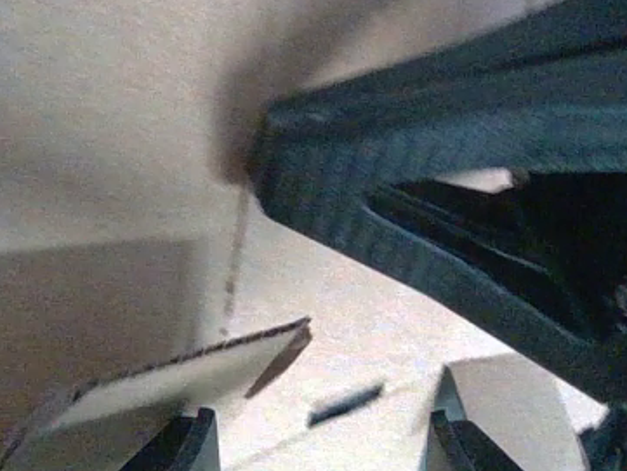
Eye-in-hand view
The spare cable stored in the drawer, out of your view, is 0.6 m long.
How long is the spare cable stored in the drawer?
0.6 m
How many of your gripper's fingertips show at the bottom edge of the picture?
Two
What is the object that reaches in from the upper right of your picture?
It is a dark blue-grey, angular frame-like object with an opening in it.
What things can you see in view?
A dark angular frame, a cardboard-like flap, a small dark bar, a pale surface and gripper fingertips
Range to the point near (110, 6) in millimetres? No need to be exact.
82 millimeters
